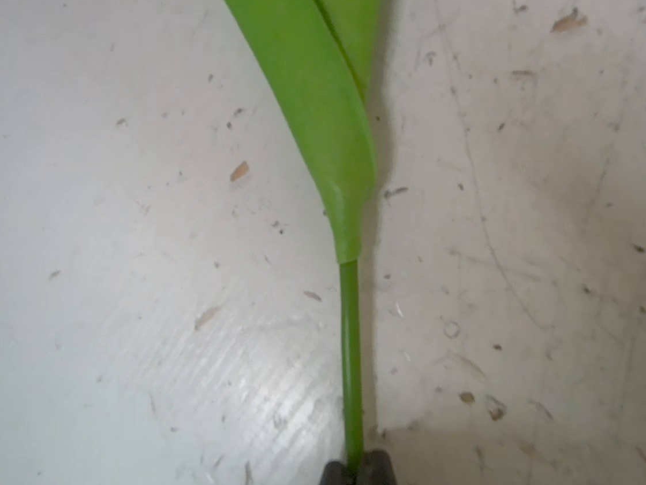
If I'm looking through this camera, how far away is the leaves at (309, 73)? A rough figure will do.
10cm
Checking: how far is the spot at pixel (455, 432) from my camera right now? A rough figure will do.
9cm
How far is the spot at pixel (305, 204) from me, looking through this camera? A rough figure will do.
11cm
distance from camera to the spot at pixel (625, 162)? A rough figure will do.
9cm
